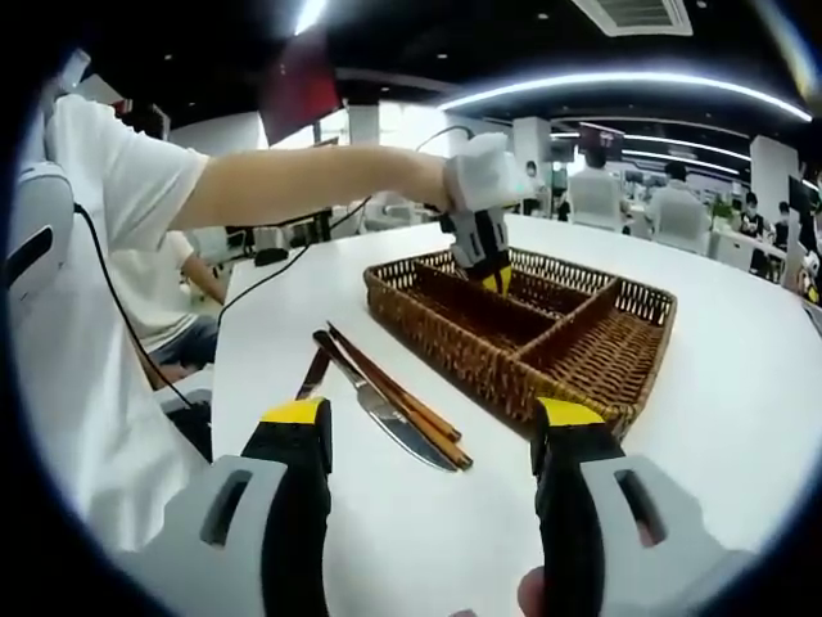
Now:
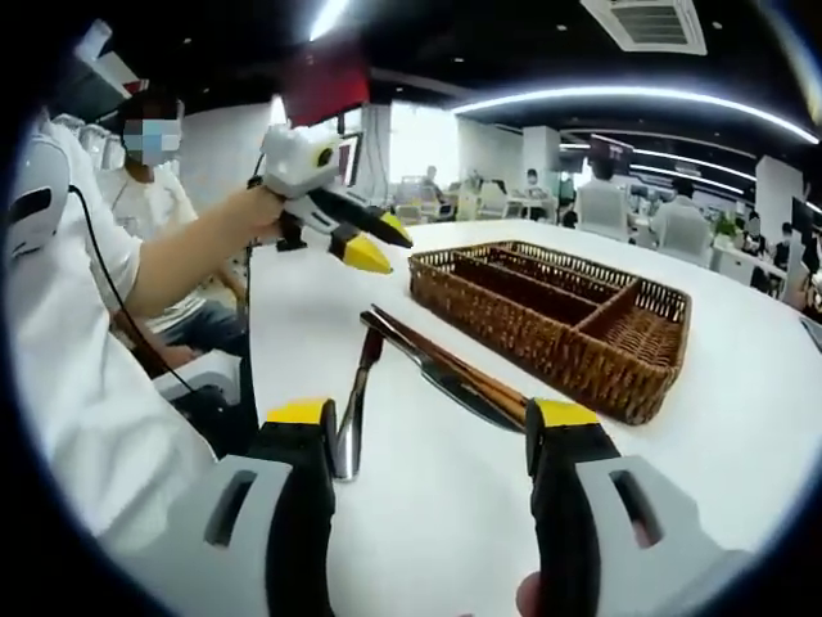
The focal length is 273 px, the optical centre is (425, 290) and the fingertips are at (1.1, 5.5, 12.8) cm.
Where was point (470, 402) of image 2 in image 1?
[398, 433]
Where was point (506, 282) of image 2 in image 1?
[463, 292]
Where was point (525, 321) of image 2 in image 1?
[465, 345]
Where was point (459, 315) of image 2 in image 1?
[407, 332]
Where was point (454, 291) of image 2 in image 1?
[401, 308]
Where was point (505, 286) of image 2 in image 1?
[462, 297]
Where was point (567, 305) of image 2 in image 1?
[524, 318]
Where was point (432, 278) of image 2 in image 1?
[383, 293]
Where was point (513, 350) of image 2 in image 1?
[455, 372]
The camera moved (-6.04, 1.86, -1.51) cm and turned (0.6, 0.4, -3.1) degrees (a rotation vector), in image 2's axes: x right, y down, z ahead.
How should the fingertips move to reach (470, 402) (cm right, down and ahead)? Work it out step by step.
Match in image 1: (398, 433)
Lens distortion: too large to triangulate
Depth ≈ 19.3 cm
Right of the camera ≈ 3.4 cm
Down from the camera ≈ 8.5 cm
Offset = (right, down, depth) - fingertips = (3.4, 8.5, 19.3) - (1.1, 5.5, 12.8) = (2.3, 3.0, 6.5) cm
Between the fingers? no
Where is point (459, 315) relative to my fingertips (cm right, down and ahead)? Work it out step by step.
Match in image 1: (407, 332)
Lens distortion: small
Corrected for the turn = (407, 332) rotated by (-0.6, -0.4, 3.1) degrees = (403, 334)
Parallax in x = 403 - 459 = -56 px
Pixels from centre = 403 - 425 = -22 px
Depth = (focal length * move right - pixels from centre * move ahead) / parallax = (273 * (-6.04) - (-22) * (-1.51)) / (-56) = (-1648.92 - 33.22) / (-56) = -1682.14 / (-56) = 30.0 cm
Right of the camera = (x - centre x) * depth / focal length = (459 - 425) * 30.0 / 273 = 3.7 cm
Down from the camera = (y - centre y) * depth / focal length = (315 - 290) * 30.0 / 273 = 2.7 cm
Offset = (right, down, depth) - fingertips = (3.7, 2.7, 30.0) - (1.1, 5.5, 12.8) = (2.6, -2.8, 17.2) cm
Between the fingers? no
